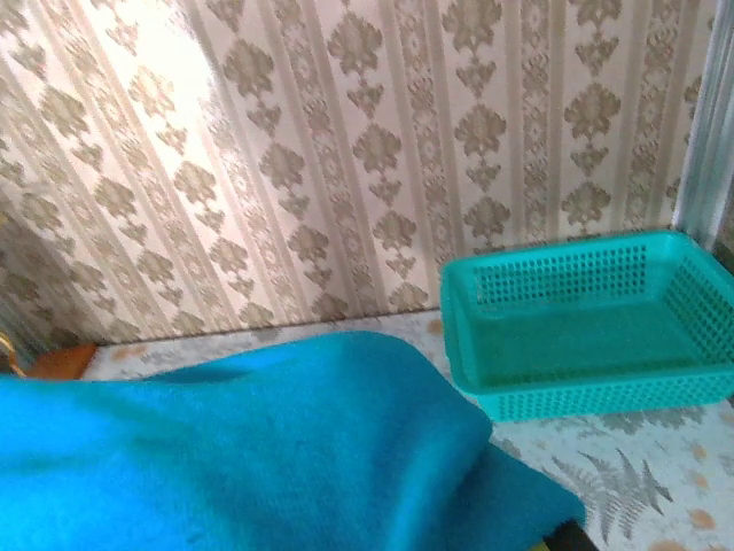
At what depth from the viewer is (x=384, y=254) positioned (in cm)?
72.3

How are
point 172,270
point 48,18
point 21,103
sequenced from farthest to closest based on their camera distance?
point 172,270 > point 21,103 > point 48,18

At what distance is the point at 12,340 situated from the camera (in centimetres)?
86.6

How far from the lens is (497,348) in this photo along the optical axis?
2.174ft

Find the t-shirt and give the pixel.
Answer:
(264, 448)

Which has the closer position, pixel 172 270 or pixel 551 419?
pixel 551 419

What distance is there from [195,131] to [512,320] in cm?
54.5

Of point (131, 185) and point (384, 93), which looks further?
point (131, 185)

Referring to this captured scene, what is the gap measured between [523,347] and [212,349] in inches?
21.09

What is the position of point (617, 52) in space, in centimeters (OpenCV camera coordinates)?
(29.4, -26.5, 52.6)

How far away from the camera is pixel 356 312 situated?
31.42 inches

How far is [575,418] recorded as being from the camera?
0.56 meters

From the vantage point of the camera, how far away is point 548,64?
1.773ft

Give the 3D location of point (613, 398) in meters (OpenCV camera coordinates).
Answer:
(0.279, 0.142, 0.511)

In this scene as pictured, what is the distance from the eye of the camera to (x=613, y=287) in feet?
2.22

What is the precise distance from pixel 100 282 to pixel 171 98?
394mm

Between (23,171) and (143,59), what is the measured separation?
0.29 metres

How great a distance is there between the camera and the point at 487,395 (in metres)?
0.49
